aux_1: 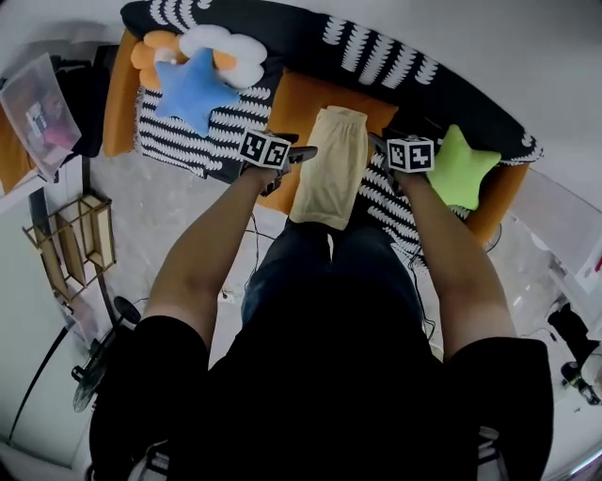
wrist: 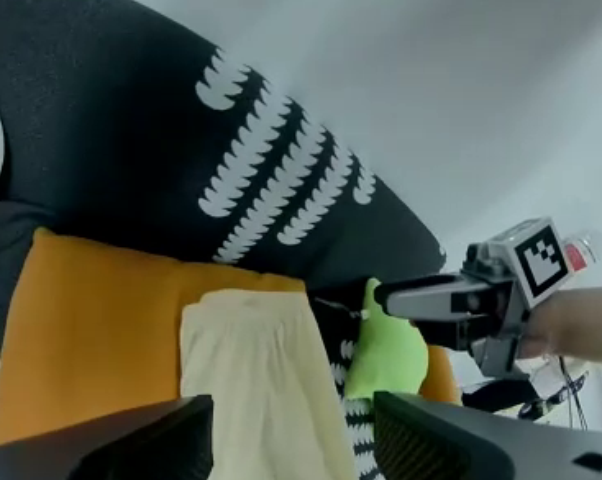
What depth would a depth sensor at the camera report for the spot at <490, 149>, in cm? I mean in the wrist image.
approx. 41.1cm
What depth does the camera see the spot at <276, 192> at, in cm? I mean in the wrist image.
approx. 35.3cm
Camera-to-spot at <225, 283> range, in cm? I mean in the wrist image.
approx. 31.5cm
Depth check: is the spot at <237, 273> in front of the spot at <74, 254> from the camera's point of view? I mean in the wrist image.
no
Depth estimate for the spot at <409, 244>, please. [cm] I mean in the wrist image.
approx. 54.7cm
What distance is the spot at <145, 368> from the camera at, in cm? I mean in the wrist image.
approx. 19.6cm
